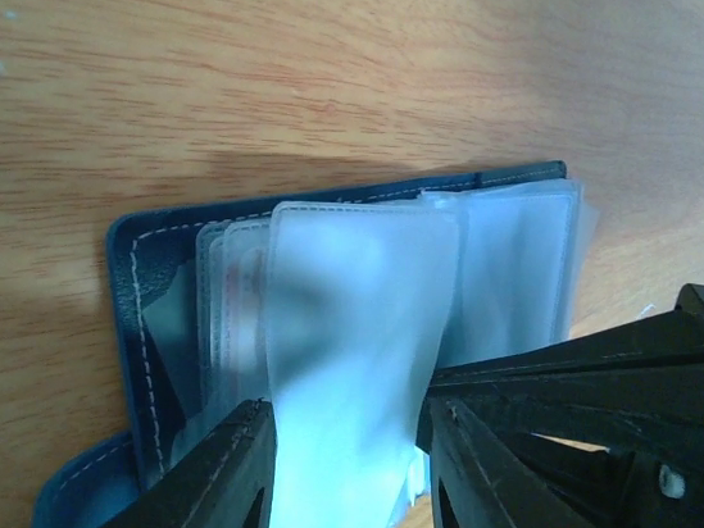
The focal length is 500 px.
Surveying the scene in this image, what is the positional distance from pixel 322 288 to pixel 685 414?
7.7 cm

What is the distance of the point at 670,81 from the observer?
0.816 feet

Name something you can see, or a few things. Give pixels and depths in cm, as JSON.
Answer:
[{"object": "blue cover", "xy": [136, 294], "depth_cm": 8.9}]

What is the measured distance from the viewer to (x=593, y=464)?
0.479 feet

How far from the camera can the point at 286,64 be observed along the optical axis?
101 mm

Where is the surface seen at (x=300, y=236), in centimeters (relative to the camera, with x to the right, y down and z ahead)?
(-1.0, -0.5, 9.7)

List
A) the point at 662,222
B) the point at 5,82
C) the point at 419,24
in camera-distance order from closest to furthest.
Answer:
the point at 5,82, the point at 419,24, the point at 662,222

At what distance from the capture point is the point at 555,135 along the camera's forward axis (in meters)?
0.181

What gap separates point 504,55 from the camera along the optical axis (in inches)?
5.92

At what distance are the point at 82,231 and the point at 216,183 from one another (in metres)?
0.025

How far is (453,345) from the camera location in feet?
0.488

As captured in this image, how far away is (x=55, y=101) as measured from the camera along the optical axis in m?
0.075

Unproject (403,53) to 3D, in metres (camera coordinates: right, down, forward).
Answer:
(0.013, -0.052, 0.122)

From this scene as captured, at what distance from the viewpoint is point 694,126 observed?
29.1 centimetres

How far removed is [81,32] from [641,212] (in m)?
0.267

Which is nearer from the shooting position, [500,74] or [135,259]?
[135,259]

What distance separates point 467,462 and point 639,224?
0.772ft

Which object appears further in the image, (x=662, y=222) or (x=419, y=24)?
(x=662, y=222)
